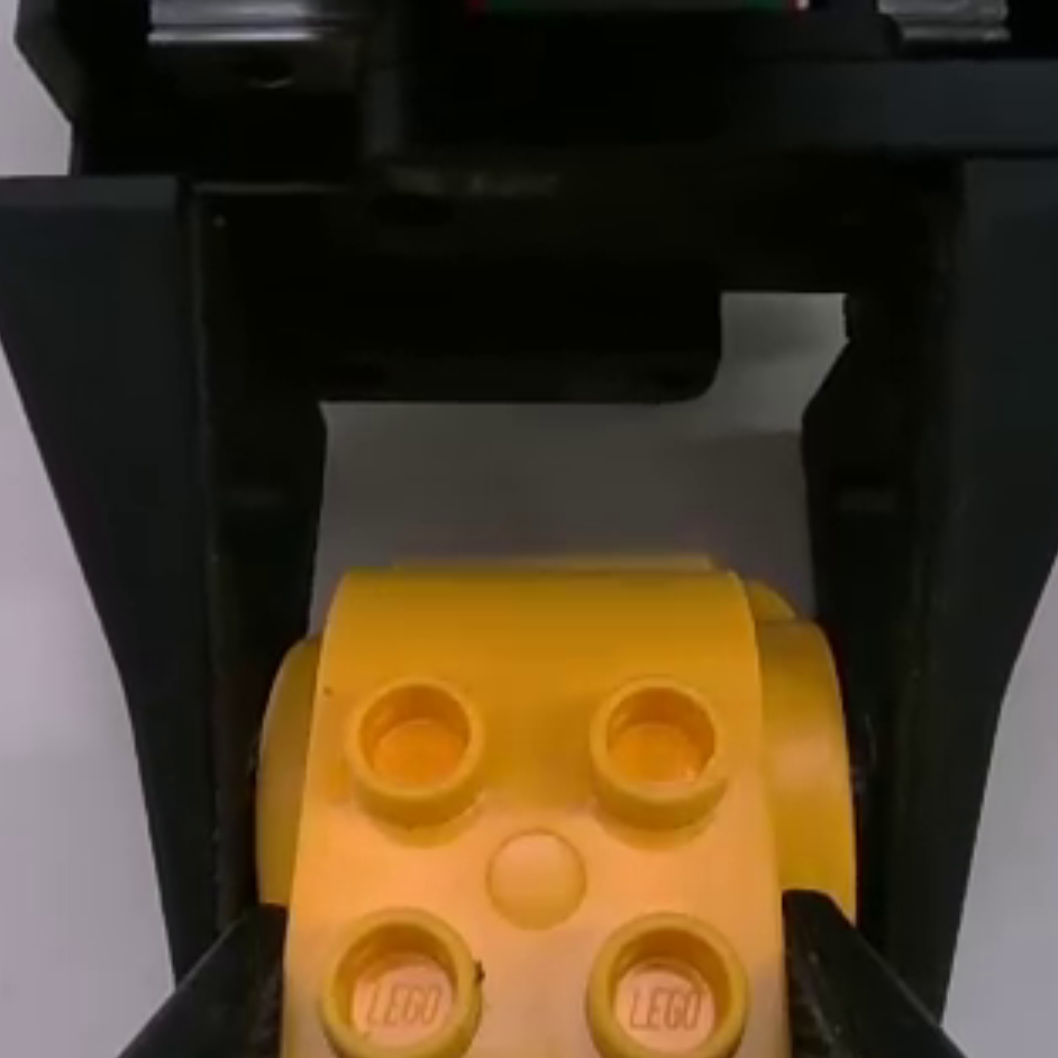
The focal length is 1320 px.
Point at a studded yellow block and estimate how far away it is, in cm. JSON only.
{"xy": [554, 786], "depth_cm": 8.9}
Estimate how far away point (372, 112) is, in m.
0.109
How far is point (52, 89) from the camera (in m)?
0.122
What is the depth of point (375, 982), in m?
0.083
